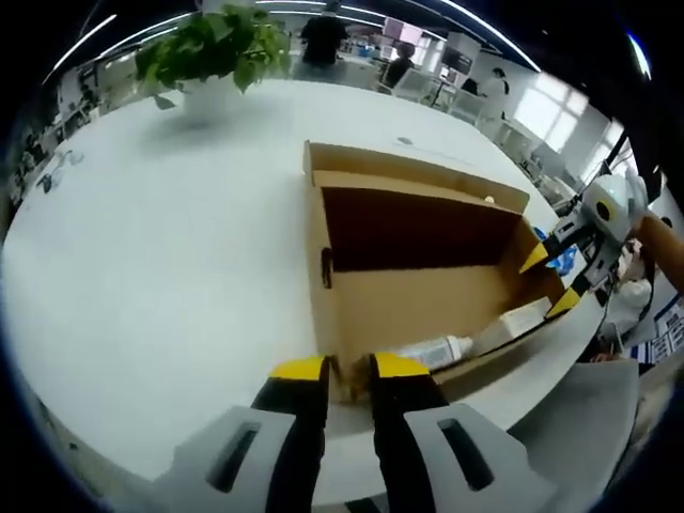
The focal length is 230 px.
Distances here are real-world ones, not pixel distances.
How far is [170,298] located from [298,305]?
0.14 metres

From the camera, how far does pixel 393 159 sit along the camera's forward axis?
1.085 ft

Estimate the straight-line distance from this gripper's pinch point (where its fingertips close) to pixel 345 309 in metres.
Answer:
0.08

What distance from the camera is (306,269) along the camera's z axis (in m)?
0.23

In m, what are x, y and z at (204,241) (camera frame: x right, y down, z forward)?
(-0.164, -0.015, 0.217)

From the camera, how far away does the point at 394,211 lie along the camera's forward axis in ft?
0.69

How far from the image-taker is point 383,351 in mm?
189

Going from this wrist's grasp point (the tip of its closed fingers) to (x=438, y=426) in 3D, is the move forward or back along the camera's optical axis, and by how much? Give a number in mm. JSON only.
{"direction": "back", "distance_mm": 73}

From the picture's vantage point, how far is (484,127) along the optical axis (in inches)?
106.28

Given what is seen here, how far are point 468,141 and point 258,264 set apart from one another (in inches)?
34.47

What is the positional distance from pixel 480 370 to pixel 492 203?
253mm

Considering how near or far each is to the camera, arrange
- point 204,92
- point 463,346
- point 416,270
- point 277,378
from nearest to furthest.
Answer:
point 277,378 < point 463,346 < point 416,270 < point 204,92

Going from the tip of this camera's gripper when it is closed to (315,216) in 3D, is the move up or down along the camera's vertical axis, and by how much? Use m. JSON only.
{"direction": "up", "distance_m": 0.077}

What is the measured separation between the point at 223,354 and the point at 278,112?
0.55 metres

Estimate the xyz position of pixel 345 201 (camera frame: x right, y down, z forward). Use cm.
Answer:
(-0.4, -4.5, 19.1)

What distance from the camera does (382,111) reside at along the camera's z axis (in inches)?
25.19

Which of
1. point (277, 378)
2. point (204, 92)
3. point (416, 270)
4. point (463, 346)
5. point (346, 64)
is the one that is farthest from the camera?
point (346, 64)

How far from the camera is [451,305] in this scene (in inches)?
9.38

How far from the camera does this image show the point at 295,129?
41.9cm

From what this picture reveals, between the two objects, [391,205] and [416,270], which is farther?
[416,270]

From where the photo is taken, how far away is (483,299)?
0.25 meters

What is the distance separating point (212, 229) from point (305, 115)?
405mm

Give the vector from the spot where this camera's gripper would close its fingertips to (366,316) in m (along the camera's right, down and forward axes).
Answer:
(0.018, 0.009, 0.084)

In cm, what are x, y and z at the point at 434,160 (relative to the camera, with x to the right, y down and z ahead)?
(20.0, -22.2, 47.8)

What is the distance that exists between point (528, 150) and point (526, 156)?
15.4cm

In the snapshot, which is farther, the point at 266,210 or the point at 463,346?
the point at 266,210

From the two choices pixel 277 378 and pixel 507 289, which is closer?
pixel 277 378
